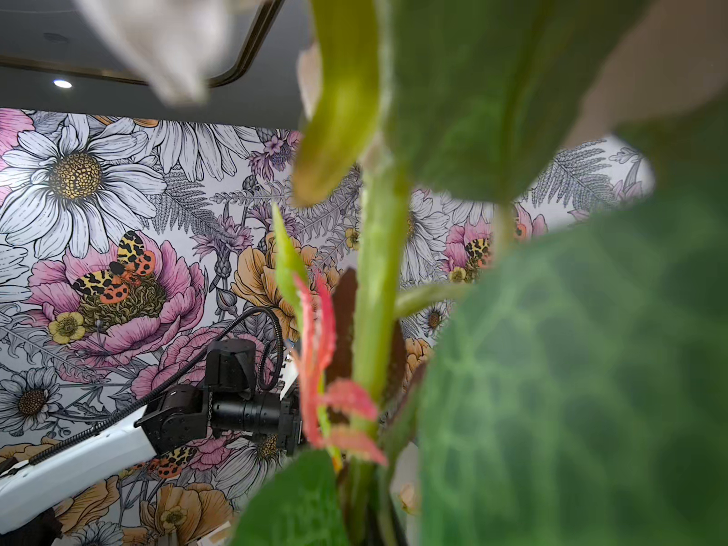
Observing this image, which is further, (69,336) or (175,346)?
(175,346)

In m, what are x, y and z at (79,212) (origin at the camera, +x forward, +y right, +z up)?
(0.566, -0.550, 0.109)

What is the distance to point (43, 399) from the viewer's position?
0.551 metres

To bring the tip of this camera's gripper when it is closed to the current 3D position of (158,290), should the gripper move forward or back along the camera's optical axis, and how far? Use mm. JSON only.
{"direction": "forward", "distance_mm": 558}

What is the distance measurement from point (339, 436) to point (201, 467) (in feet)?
2.875

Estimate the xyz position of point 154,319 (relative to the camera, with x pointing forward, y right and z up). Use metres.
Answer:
(0.650, -0.466, -0.097)

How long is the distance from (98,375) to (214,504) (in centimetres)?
43.1

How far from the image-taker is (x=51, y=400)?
55.8cm

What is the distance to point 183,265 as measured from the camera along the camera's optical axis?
0.676 m

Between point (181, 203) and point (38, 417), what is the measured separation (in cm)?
47.7

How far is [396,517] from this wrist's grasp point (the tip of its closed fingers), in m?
0.030

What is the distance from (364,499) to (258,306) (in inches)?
29.57

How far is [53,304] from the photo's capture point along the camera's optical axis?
1.807 ft

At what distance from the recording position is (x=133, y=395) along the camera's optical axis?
637 mm

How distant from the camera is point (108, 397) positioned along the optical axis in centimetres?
61.0

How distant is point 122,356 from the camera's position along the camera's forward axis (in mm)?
620

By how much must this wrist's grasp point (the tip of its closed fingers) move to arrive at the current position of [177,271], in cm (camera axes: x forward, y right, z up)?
(57.8, -41.9, 5.7)

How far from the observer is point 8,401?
1.714ft

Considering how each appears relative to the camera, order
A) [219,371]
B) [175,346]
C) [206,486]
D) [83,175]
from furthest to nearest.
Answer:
[206,486] → [175,346] → [83,175] → [219,371]

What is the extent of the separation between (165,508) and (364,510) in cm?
92.1

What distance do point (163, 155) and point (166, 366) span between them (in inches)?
17.09

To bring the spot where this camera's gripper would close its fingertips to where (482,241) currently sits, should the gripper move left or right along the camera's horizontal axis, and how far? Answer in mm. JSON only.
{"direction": "right", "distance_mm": 289}

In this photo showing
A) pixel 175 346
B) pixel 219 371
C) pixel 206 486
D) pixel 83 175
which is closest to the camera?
pixel 219 371

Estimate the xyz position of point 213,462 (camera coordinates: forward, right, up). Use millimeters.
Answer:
(746, -388, -455)

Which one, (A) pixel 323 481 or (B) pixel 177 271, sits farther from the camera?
(B) pixel 177 271

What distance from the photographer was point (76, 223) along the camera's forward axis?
0.563 meters

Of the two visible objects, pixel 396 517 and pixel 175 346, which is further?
pixel 175 346
